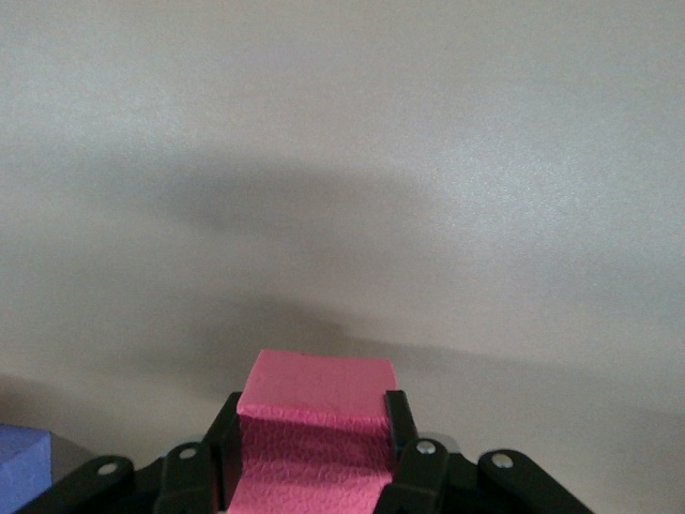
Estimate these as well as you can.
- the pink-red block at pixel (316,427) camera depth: 13.5 centimeters
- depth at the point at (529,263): 22.5 centimeters
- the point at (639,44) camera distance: 20.2 centimeters
